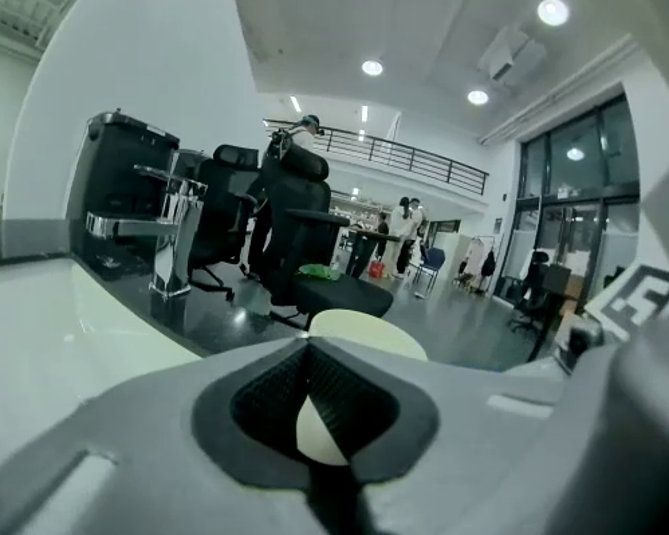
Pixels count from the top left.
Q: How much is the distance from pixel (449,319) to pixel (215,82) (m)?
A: about 4.174 meters
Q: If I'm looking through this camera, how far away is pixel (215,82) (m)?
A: about 1.517 meters
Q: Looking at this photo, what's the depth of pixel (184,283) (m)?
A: about 0.266 meters
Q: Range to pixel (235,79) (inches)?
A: about 73.8 inches
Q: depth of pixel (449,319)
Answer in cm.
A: about 254.9 centimeters
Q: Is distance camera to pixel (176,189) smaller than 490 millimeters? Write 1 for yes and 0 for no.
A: 1
